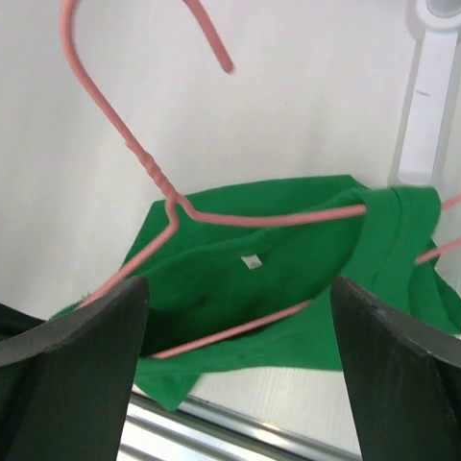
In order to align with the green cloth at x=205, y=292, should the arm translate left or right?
left
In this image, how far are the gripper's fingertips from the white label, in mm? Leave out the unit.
186
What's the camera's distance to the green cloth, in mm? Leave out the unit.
342
